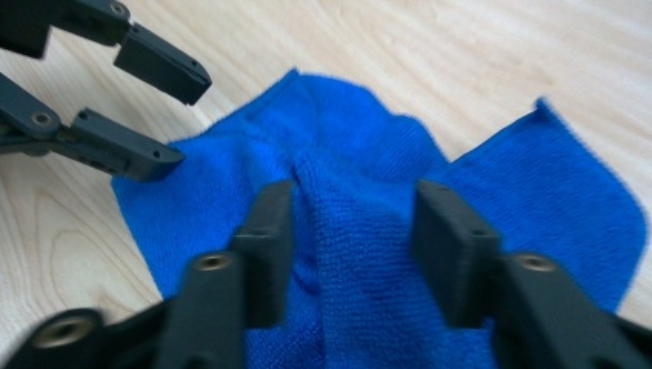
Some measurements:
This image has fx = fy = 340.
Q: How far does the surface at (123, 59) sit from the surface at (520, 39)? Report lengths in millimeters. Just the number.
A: 265
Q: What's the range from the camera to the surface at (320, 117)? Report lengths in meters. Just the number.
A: 0.192
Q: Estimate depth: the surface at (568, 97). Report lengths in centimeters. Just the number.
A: 21.9
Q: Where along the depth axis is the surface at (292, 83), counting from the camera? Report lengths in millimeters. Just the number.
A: 199
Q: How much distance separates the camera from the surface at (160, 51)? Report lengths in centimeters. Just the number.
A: 15.5
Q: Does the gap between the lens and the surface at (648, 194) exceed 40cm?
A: Nope.
